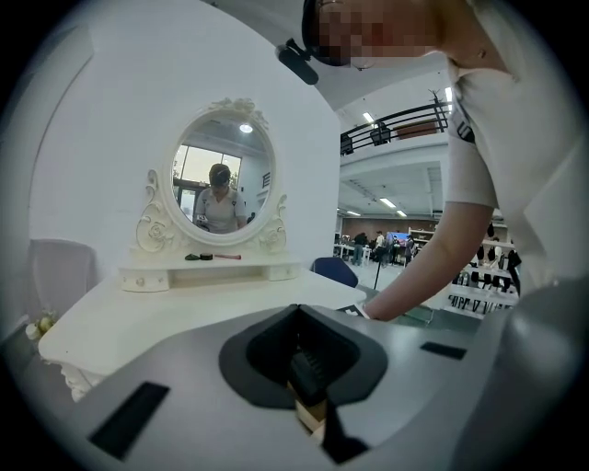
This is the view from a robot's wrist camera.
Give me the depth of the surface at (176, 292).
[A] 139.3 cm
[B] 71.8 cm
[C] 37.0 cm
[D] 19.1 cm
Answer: [C] 37.0 cm
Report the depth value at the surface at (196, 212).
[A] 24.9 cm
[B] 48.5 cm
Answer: [B] 48.5 cm
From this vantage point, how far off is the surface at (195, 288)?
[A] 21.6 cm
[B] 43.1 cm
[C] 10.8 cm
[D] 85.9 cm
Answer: [B] 43.1 cm
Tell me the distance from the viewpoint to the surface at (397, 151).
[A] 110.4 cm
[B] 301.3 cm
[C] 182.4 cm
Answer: [C] 182.4 cm
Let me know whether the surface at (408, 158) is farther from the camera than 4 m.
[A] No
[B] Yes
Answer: [A] No
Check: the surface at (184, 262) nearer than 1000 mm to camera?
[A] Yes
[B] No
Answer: [A] Yes
